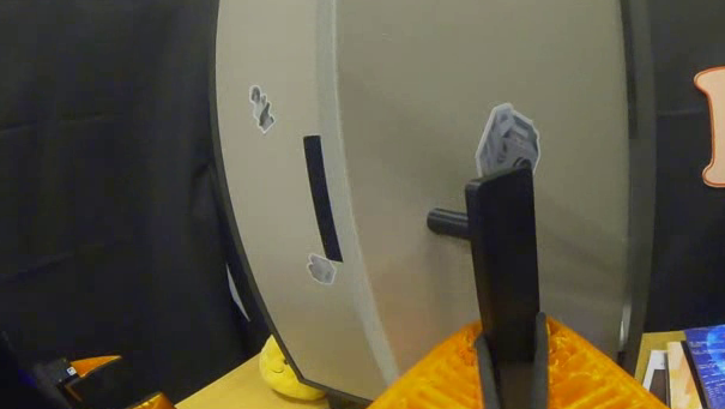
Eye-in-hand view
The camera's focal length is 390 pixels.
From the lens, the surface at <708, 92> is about 0.56 m away.
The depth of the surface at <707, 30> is 0.52 m.
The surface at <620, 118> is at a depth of 0.23 m.
